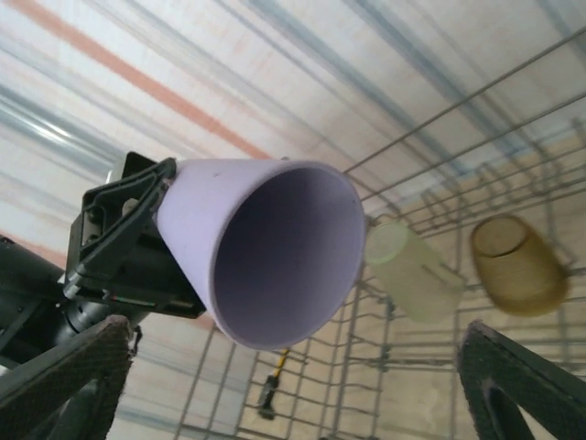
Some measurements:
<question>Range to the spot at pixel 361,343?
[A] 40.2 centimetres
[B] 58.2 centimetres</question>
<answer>[B] 58.2 centimetres</answer>
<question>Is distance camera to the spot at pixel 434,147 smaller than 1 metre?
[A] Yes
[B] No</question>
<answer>[A] Yes</answer>
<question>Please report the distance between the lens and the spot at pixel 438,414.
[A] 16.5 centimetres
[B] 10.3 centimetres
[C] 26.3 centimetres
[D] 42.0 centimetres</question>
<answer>[D] 42.0 centimetres</answer>
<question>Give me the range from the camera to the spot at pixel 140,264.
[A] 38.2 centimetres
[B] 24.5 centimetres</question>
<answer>[B] 24.5 centimetres</answer>
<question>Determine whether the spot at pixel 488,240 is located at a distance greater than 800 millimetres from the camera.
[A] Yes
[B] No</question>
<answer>[B] No</answer>
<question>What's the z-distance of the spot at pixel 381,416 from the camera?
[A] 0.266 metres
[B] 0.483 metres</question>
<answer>[B] 0.483 metres</answer>
